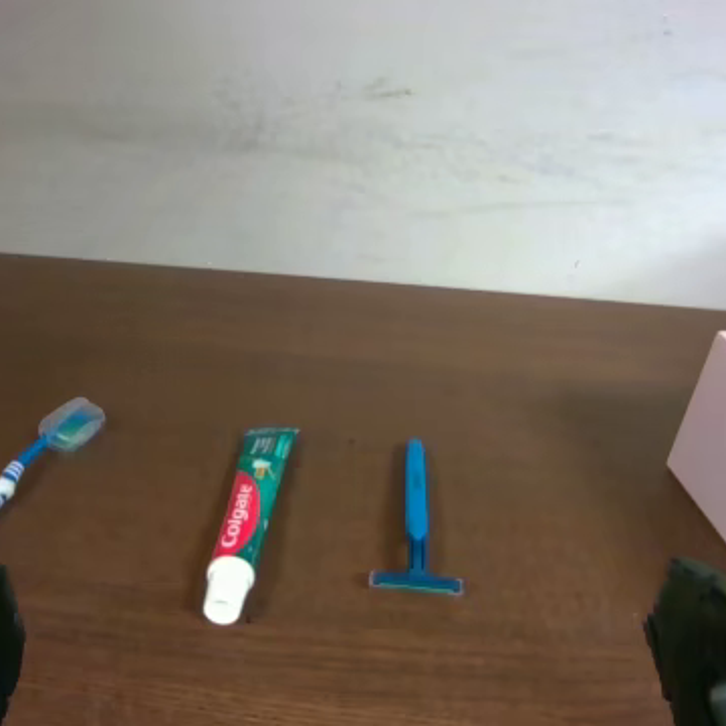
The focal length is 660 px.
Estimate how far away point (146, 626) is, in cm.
28.5
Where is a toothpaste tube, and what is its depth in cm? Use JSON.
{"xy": [267, 444], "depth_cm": 37.8}
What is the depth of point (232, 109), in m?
0.56
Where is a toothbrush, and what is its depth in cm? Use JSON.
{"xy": [73, 422], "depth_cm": 39.1}
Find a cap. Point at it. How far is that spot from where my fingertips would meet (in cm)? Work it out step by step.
Where the fingertips would meet: pixel (336, 596), depth ≈ 9.5 cm
Cap: pixel (230, 575), depth ≈ 28.6 cm
Forward = object depth - fingertip depth = 28.6 - 9.5 = 19.1 cm
Right of the fingertips ≈ -4.8 cm
Down from the fingertips ≈ 5.9 cm
Straight-line distance = √(forward² + right² + down²) = √(19.1² + (-4.8)² + 5.9²) = 20.6 cm
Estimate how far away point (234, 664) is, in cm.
27.1
